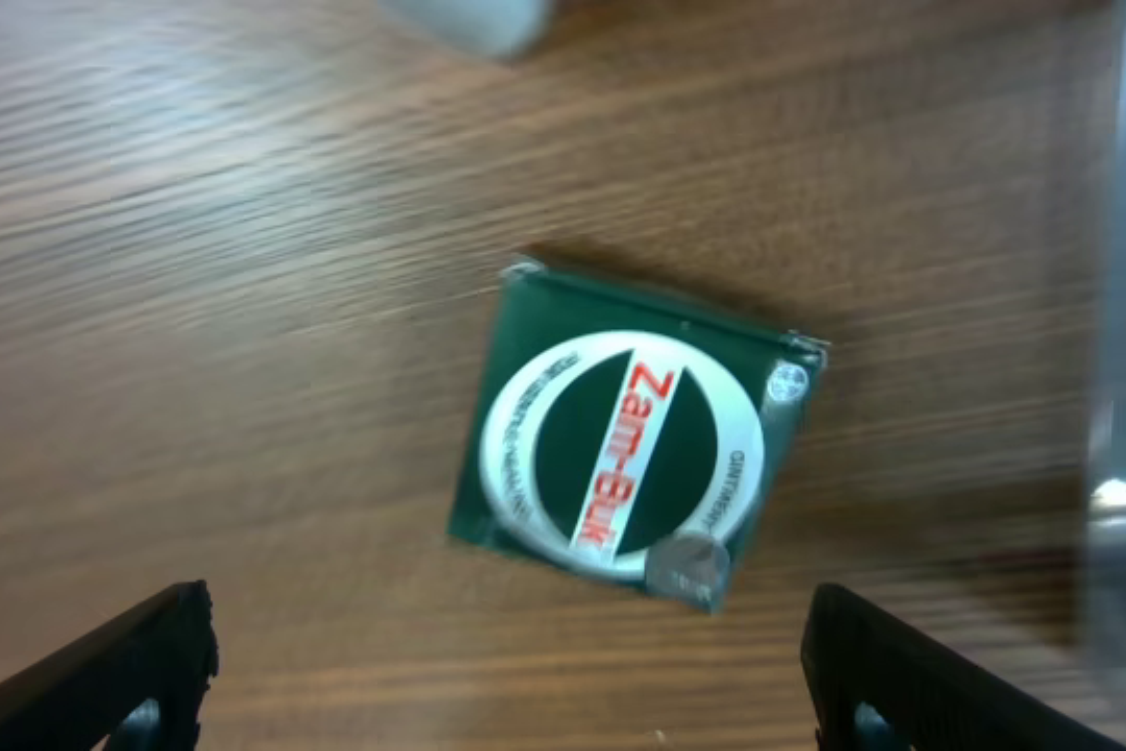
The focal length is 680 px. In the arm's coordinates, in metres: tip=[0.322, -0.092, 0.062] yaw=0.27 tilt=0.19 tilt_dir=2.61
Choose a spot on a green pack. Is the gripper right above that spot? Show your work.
Green pack: pixel (643, 399)
Spot straight below the gripper: (538, 469)
Gap right in the image ≈ 0.019 m
Gap up in the image ≈ 0.017 m
Image right, in the arm's axes = (cos(yaw), sin(yaw)) = (cos(0.27), sin(0.27)) = (0.964, 0.267)
Image up, in the arm's axes = (-sin(yaw), cos(yaw)) = (-0.267, 0.964)
Move = gap right × image right + gap up × image up = 0.019 × (0.964, 0.267) + 0.017 × (-0.267, 0.964) = (0.014, 0.021) m
Target = tip + move = (0.322, -0.092) + (0.014, 0.021) = (0.336, -0.071) m
Length of the move = √(0.014² + 0.021²) = 0.025 m
Lined up (within 0.02 m)? 0.025 ≥ 0.02, so no
